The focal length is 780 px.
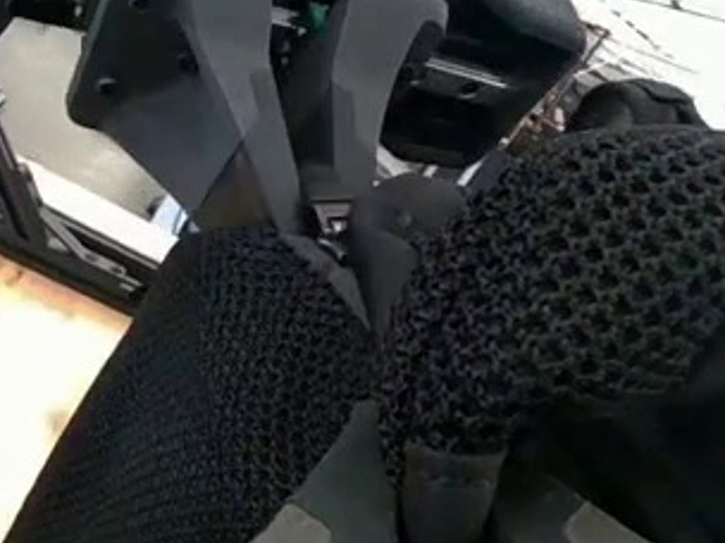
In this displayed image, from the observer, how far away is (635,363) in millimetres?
89

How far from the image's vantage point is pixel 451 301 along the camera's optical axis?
0.090 m

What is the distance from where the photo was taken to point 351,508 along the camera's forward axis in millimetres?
72

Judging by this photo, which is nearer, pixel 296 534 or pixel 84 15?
pixel 296 534

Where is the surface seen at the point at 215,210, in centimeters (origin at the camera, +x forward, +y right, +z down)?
(16.6, -3.1, -1.3)

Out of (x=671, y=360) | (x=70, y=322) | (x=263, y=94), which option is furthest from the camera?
(x=70, y=322)

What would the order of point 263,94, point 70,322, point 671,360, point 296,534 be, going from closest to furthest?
point 296,534, point 671,360, point 263,94, point 70,322

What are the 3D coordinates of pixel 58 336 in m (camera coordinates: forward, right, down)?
(0.497, -0.198, 0.043)

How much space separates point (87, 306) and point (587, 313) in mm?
511

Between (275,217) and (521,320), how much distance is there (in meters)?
0.079

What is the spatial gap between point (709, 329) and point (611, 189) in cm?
2.0

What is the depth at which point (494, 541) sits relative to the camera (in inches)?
2.76

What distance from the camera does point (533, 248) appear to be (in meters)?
0.090

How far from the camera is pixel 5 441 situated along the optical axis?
39.6 cm

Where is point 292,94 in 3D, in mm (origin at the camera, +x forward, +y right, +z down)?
(174, -16, -39)

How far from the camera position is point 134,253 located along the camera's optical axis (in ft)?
2.070

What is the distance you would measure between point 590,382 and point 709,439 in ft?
0.100

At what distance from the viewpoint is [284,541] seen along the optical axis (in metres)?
0.065

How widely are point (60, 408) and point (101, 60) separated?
32.3 centimetres

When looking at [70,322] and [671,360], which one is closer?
[671,360]

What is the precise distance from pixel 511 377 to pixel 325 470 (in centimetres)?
2.2

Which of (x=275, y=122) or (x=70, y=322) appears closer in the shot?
(x=275, y=122)

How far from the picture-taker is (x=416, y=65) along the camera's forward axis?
18.2cm
